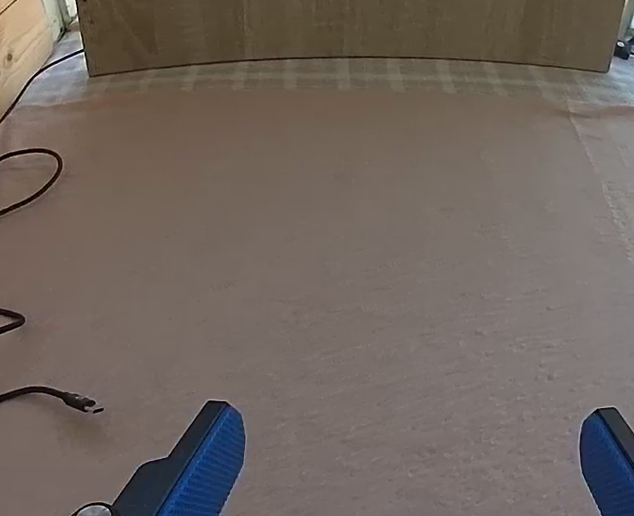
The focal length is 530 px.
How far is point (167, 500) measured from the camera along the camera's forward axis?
0.080 meters

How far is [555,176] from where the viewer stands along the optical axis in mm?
374

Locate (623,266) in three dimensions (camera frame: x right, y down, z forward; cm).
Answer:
(20.6, 0.5, 31.6)

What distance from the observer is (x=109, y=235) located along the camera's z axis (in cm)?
35.5

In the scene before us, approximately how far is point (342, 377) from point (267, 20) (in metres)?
0.351

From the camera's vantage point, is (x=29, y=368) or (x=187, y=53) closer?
(x=29, y=368)

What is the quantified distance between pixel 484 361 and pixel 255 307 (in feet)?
0.444

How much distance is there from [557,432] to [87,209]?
1.146ft

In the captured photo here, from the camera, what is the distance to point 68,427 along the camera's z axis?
0.266 meters

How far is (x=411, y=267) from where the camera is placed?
0.325m

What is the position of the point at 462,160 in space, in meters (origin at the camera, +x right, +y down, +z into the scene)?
(0.110, -0.075, 0.389)

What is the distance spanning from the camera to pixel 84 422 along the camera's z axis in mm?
268

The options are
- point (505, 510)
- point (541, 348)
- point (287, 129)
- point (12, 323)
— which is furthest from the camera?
point (287, 129)

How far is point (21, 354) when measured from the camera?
29.7 cm

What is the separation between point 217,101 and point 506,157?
25.3 centimetres

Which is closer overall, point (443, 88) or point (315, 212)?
point (315, 212)

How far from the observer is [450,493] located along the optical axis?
0.235m

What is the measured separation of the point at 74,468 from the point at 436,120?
0.366m

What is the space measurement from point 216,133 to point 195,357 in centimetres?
20.4

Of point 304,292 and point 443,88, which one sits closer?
point 304,292

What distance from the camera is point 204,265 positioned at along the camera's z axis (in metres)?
0.334

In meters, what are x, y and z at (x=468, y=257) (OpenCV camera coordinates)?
(0.096, 0.000, 0.328)

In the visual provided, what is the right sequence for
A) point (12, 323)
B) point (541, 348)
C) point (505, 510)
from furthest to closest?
point (12, 323)
point (541, 348)
point (505, 510)
